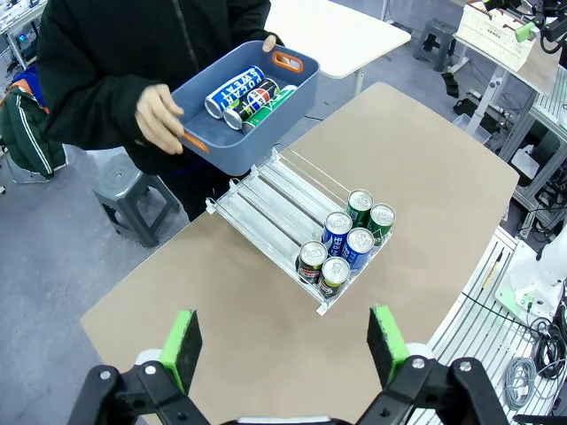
Question: I want to know how far the point at 279,62 is from the camera. Report lengths in inches. Format: JSON
Answer: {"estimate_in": 24.8}

Question: Can you tell if the point at 375,181 is closer to the camera than the point at 216,291? Format: JSON
Answer: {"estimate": false}

Question: At what distance from the camera does the dispenser located at 275,204 appear? Report lengths in inches. Format: JSON
Answer: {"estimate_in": 30.7}

Question: Is the point at 284,241 less than 14in from the camera? Format: JSON
Answer: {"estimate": false}

Question: Work out how far the point at 440,204 is from the camera's viewpoint. Report lengths in inches. Format: JSON
Answer: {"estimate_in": 30.7}

Question: Which one is closer to the lens, the point at 452,35 or the point at 239,58, in this image? Format: JSON
Answer: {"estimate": "point at 239,58"}

Question: Tell me how far it is between the dispenser located at 275,204 and the point at 284,241. Report lengths in inches. Format: JSON
Answer: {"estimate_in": 4.0}

Question: Between the point at 279,62 and the point at 440,204, how far is it? Report lengths in inches. Format: JSON
Answer: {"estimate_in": 21.3}

